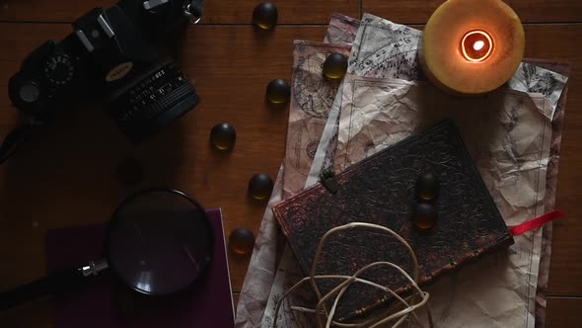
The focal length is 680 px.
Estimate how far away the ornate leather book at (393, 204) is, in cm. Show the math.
Endpoints: (299, 266), (482, 179)
Actual size ≈ 23.4 cm
Size in pixels = √((482 − 299)² + (266 − 179)²) = 203 px
Depth = focal length × actual size ÷ size in pixels = 680 × 23.4 ÷ 203 = 78.4 cm
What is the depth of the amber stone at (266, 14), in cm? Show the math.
Endpoints: (265, 2), (265, 30)
Actual size ≈ 3.3 cm
Size in pixels = 30 − 2 = 28 px
Depth = focal length × actual size ÷ size in pixels = 680 × 3.3 ÷ 28 = 80.1 cm
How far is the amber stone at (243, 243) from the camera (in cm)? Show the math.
Endpoints: (241, 227), (241, 255)
Actual size ≈ 3.2 cm
Size in pixels = 255 − 227 = 28 px
Depth = focal length × actual size ÷ size in pixels = 680 × 3.2 ÷ 28 = 77.7 cm
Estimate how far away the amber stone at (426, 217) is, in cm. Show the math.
Endpoints: (424, 202), (424, 230)
Actual size ≈ 3.2 cm
Size in pixels = 230 − 202 = 28 px
Depth = focal length × actual size ÷ size in pixels = 680 × 3.2 ÷ 28 = 77.7 cm
